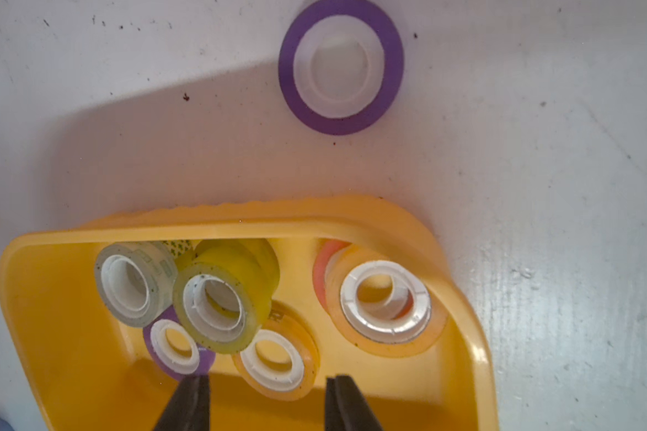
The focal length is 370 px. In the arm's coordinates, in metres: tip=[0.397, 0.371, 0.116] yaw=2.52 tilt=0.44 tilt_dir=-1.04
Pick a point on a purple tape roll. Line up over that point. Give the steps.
Purple tape roll: pixel (337, 5)
Where the gripper would land: (354, 254)
Offset right in the image ~ -0.014 m
Offset up in the image ~ 0.099 m
Image right, in the arm's axes = (cos(yaw), sin(yaw)) = (cos(2.52), sin(2.52)) = (-0.813, 0.582)
Image up, in the arm's axes = (-sin(yaw), cos(yaw)) = (-0.582, -0.813)
Move = offset right * image right + offset up * image up = -0.014 * (-0.813, 0.582) + 0.099 * (-0.582, -0.813) = (-0.046, -0.089) m
Goal = tip + move = (0.397, 0.371) + (-0.046, -0.089) = (0.351, 0.282) m
Length of the move = sqrt((-0.046)**2 + (-0.089)**2) = 0.100 m
Lined up already (within 0.02 m)? 0.100 >= 0.02, so no
